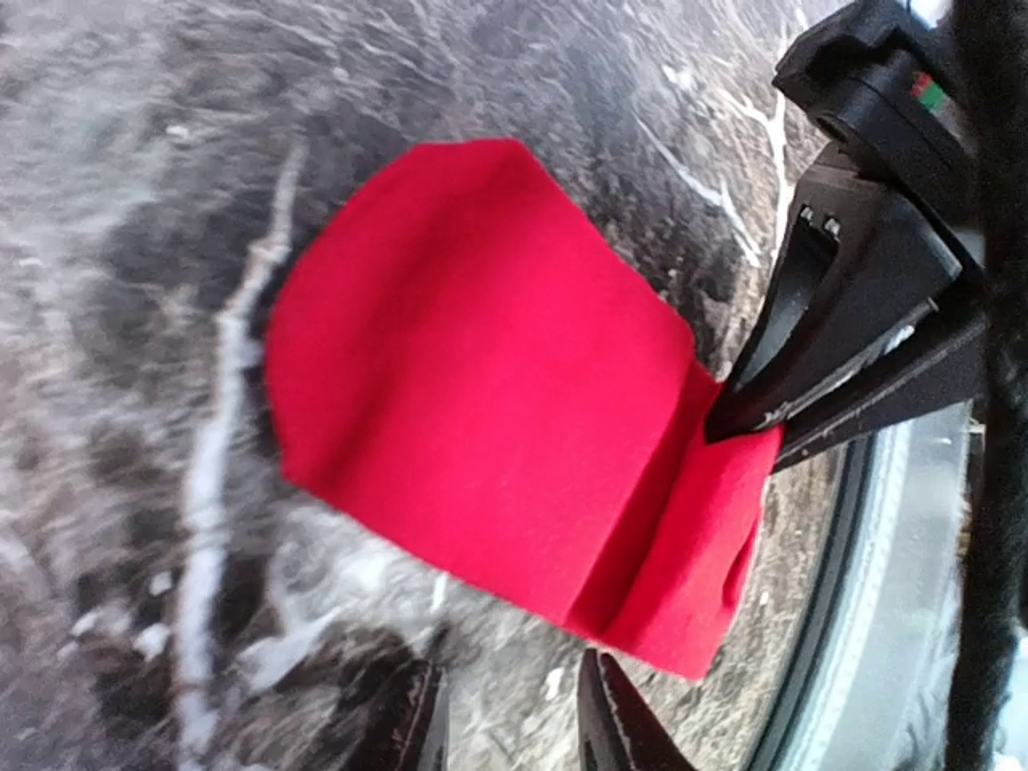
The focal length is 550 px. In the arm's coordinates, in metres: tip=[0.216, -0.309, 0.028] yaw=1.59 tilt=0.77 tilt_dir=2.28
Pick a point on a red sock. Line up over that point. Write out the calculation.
Red sock: pixel (490, 394)
Where the gripper would land: (463, 646)
Error right in the image ≈ 0.003 m
Error up in the image ≈ 0.051 m
Image right, in the arm's axes = (cos(yaw), sin(yaw)) = (cos(1.59), sin(1.59)) = (-0.019, 1.000)
Image up, in the arm's axes = (-sin(yaw), cos(yaw)) = (-1.000, -0.019)
Move = error right × image right + error up × image up = 0.003 × (-0.019, 1.000) + 0.051 × (-1.000, -0.019) = (-0.051, 0.002) m
Goal = tip + move = (0.216, -0.309) + (-0.051, 0.002) = (0.165, -0.307) m
Distance to move = √((-0.051)² + 0.002²) = 0.051 m
Already lined up (within 0.02 m)? 0.051 ≥ 0.02, so no
